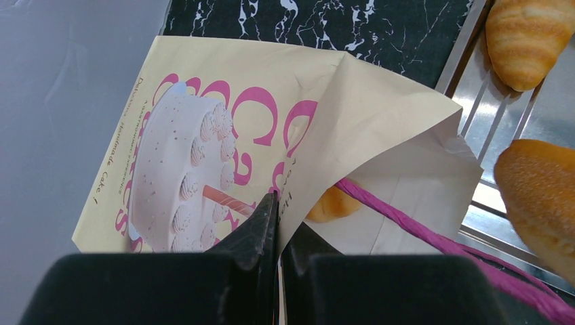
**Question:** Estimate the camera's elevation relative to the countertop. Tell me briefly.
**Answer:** It's 30.6 centimeters up.

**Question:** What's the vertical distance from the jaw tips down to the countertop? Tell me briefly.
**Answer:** The tips are 16.1 centimeters up.

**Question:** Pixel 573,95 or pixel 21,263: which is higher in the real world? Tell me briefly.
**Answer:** Pixel 21,263 is higher.

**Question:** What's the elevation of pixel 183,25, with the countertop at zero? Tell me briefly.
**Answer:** Its height is 0.0 centimeters.

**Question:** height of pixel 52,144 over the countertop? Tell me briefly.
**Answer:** Its height is 5.7 centimeters.

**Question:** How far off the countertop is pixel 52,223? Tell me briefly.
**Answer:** Its height is 2.3 centimeters.

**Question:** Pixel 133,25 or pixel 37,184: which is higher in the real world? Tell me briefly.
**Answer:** It's pixel 37,184.

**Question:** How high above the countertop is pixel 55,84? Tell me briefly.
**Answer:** It's 7.8 centimeters up.

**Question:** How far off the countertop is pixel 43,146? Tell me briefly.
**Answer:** It's 6.5 centimeters up.

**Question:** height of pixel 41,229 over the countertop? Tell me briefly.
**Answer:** It's 3.3 centimeters up.

